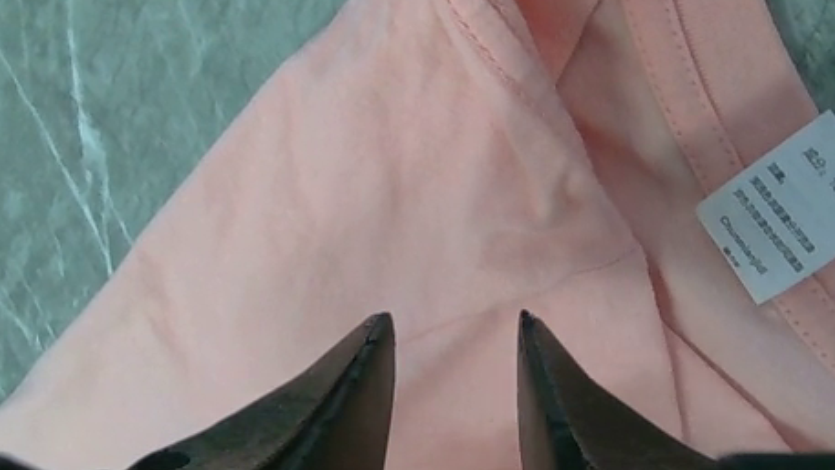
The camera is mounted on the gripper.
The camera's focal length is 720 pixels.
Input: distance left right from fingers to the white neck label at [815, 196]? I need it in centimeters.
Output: right: 7.3 centimeters
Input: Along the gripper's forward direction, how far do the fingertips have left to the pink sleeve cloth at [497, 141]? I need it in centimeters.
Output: 4.1 centimeters
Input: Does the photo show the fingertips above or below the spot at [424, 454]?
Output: above
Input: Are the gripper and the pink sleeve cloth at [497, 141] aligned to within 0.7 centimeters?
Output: no
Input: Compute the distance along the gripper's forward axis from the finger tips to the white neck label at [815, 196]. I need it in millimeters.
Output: 18 millimeters
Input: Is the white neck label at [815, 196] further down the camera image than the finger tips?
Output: no
